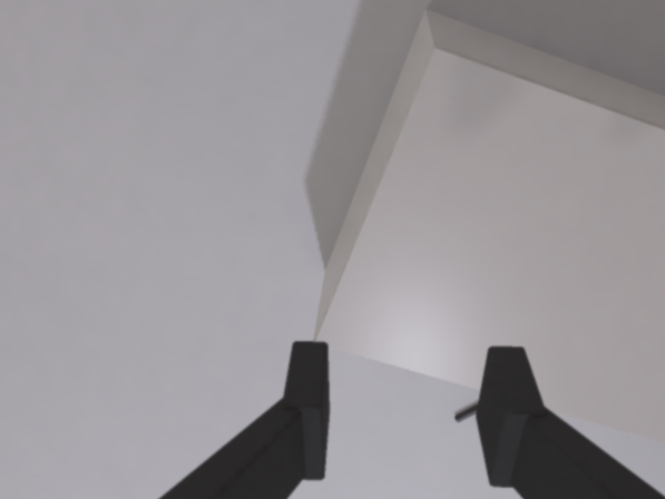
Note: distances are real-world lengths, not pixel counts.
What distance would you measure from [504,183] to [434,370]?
86mm

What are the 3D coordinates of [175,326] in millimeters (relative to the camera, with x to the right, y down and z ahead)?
(-82, 40, 287)

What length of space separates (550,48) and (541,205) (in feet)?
0.199

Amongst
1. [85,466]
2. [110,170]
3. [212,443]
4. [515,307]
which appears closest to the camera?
[515,307]

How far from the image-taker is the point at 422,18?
7.41 inches

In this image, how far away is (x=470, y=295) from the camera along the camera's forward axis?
0.197 metres

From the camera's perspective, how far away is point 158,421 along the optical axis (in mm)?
333

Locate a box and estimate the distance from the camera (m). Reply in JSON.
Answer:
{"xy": [526, 232], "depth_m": 0.180}

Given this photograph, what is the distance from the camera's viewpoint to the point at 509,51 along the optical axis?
6.86 inches

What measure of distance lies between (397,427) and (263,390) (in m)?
0.080

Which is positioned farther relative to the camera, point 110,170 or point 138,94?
point 110,170

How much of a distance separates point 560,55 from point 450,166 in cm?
6.6

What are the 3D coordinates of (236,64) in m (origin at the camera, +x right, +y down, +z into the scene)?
(-0.036, -0.069, 0.206)

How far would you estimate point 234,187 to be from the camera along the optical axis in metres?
0.236

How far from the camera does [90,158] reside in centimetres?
23.5

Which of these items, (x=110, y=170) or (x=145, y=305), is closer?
(x=110, y=170)

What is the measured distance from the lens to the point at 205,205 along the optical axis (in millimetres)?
243

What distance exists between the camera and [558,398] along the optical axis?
0.730ft
